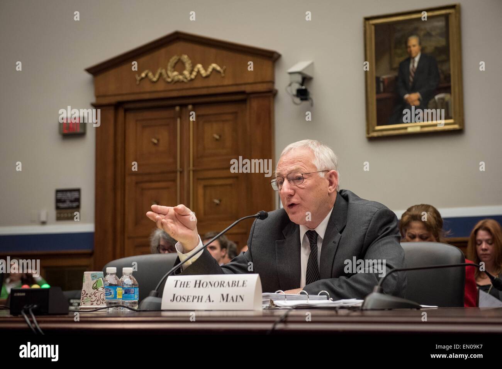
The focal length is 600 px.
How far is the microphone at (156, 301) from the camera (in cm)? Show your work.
Edge pixels: (144, 311), (260, 210)
Actual size across the view: about 43.2 cm
Size in pixels = sqrt((260 - 144)^2 + (311 - 210)^2) = 154 px
Depth = focal length * actual size / size in pixels = 600 * 43.2 / 154 = 168.3 cm
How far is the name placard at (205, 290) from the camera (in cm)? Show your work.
Edge pixels: (162, 291), (261, 291)
Actual size across the view: about 25.3 cm
Size in pixels = 261 - 162 = 99 px
Depth = focal length * actual size / size in pixels = 600 * 25.3 / 99 = 153.3 cm
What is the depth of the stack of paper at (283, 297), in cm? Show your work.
Edge pixels: (262, 300), (328, 297)
Actual size across the view: about 20.7 cm
Size in pixels = sqrt((328 - 262)^2 + (300 - 297)^2) = 66 px
Depth = focal length * actual size / size in pixels = 600 * 20.7 / 66 = 188.2 cm
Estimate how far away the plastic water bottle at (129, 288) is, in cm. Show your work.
Edge pixels: (128, 267), (131, 307)
Actual size across the view: about 16.4 cm
Size in pixels = sqrt((131 - 128)^2 + (307 - 267)^2) = 40 px
Depth = focal length * actual size / size in pixels = 600 * 16.4 / 40 = 246.0 cm
